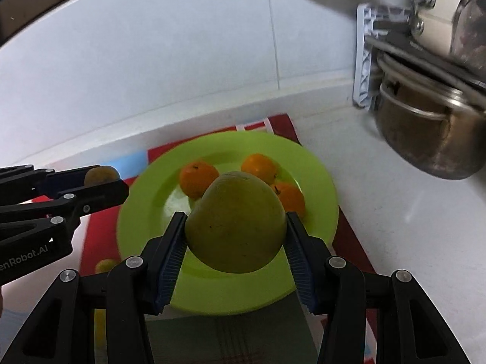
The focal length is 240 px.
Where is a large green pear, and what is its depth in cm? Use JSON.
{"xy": [236, 226], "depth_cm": 8.9}
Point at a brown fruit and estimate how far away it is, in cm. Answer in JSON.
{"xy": [101, 175], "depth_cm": 14.9}
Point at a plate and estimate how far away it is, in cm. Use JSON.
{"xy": [139, 226], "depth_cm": 21.8}
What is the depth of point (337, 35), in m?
0.29
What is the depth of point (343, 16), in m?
0.27
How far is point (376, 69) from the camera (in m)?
0.28
